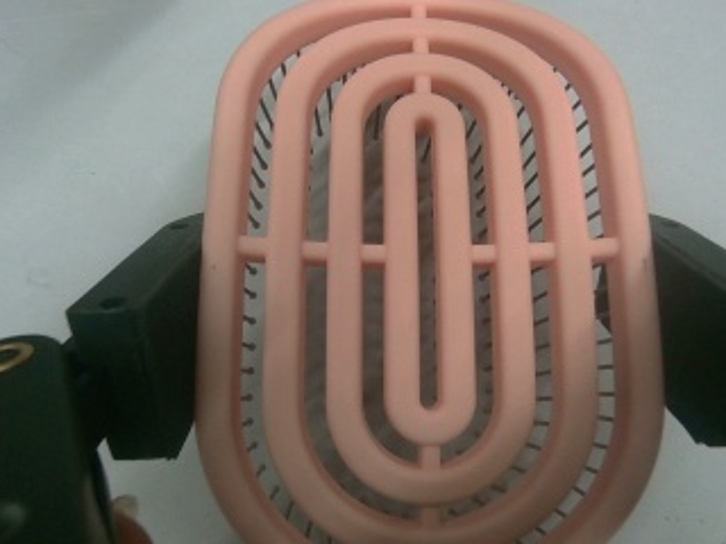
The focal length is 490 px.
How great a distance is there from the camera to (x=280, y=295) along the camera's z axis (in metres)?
0.075

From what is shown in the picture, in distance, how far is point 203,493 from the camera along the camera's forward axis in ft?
0.349

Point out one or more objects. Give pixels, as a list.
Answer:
- pink brush [427, 273]

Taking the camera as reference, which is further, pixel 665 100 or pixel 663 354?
pixel 665 100

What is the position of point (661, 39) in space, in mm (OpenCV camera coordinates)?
(79, -62, 125)

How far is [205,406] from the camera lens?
76mm

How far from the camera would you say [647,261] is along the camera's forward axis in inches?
2.95

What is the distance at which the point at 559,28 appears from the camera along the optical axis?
0.285 ft

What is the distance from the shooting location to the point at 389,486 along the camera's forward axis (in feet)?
0.233

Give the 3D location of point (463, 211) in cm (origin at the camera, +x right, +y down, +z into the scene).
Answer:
(1.6, -1.0, 7.7)

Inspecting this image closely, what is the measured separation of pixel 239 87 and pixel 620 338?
7.6 centimetres

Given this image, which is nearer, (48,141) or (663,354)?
(663,354)

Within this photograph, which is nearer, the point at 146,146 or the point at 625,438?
the point at 625,438

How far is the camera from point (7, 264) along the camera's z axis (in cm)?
11.9

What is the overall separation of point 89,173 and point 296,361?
0.276ft

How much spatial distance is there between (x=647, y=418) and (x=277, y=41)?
0.286 feet

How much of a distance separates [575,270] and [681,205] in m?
0.064

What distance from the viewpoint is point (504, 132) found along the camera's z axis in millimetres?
80
